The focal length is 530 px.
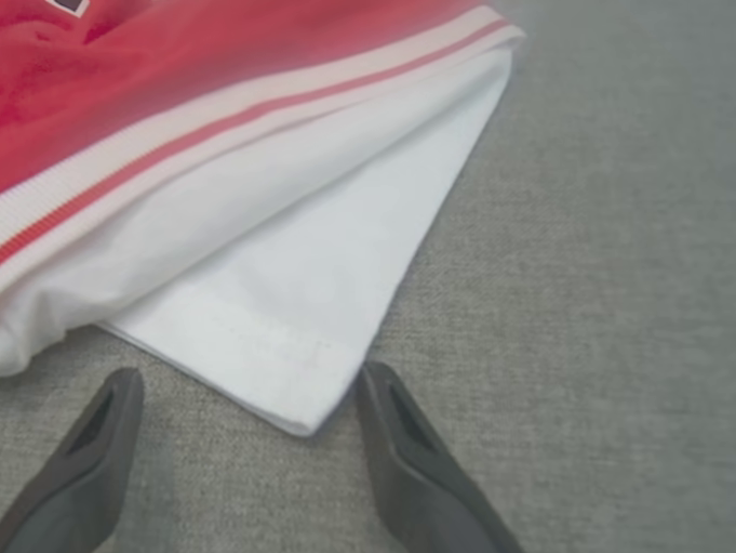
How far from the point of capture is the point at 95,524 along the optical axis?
6.9cm

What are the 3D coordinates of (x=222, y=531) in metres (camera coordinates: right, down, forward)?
(-0.025, 0.044, 0.087)

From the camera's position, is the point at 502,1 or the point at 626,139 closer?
the point at 626,139

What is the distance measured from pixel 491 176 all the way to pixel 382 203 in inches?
1.15

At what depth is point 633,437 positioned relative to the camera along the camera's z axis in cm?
10.1

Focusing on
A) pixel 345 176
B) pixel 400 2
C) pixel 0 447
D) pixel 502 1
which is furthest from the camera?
pixel 502 1

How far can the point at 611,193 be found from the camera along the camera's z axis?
13.3 cm

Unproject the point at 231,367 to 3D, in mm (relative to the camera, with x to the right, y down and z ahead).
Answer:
(-26, 18, 100)

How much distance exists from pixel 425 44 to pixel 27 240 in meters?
0.105

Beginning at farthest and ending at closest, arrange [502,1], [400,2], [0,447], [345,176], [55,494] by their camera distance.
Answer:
[502,1] → [400,2] → [345,176] → [0,447] → [55,494]

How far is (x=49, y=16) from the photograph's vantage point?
0.460 ft

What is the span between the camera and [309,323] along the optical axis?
0.340 ft

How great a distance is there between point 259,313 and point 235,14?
0.235 feet

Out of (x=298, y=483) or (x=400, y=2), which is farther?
(x=400, y=2)

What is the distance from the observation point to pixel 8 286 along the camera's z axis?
84mm

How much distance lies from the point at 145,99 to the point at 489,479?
3.90 inches

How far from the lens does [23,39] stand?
0.361 feet

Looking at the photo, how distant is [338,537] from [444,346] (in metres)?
0.041

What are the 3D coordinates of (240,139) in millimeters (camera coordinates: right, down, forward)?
(-27, -29, 111)

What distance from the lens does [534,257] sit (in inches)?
4.81

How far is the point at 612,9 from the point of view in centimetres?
18.1

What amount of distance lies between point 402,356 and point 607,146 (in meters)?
0.076
